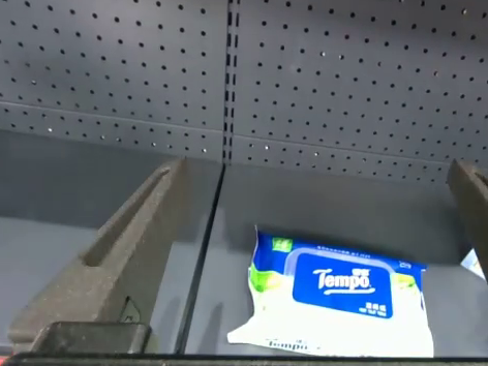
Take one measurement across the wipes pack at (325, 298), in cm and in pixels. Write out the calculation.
Physical size ≈ 17.6 cm
Endpoints: (249, 287), (425, 313)
Apparent size = √((425 - 249)² + (313 - 287)²) = 178 px
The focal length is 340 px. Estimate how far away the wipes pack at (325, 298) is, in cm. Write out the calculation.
Distance from the camera = focal length × physical size / apparent size = 340 × 17.6 / 178 = 33.6 cm
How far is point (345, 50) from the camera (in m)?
0.414
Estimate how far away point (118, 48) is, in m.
0.413
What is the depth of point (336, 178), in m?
0.536
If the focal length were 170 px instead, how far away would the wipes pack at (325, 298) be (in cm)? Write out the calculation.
Distance from the camera = focal length × physical size / apparent size = 170 × 17.6 / 178 = 16.8 cm
